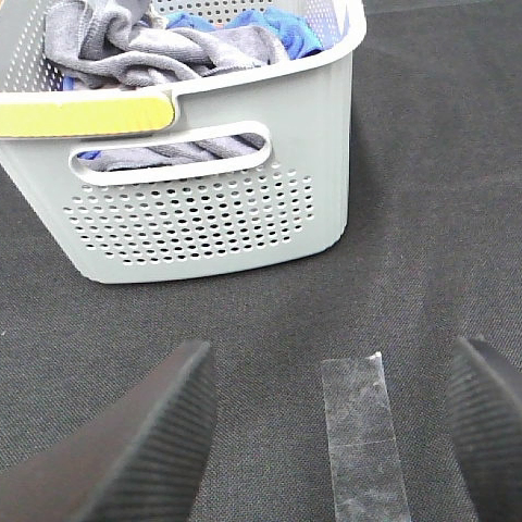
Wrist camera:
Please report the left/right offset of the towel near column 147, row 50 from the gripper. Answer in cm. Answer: My estimate is 14.7 cm to the left.
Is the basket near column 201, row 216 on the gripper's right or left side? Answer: Confirmed: left.
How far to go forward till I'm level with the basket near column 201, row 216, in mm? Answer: 262 mm.
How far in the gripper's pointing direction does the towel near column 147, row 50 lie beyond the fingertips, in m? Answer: Estimated 0.379 m.
